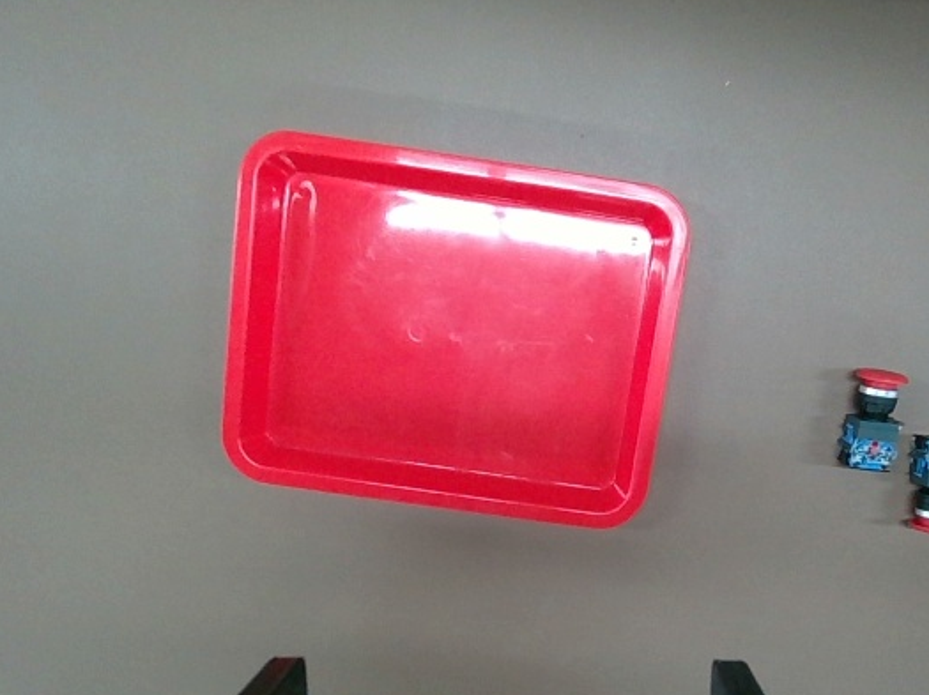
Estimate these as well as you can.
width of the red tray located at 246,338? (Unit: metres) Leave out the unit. 0.333
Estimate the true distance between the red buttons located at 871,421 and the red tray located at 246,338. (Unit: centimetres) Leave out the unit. 48.5
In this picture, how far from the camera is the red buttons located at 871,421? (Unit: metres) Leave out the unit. 0.534
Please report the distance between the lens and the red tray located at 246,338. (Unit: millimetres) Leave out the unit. 518
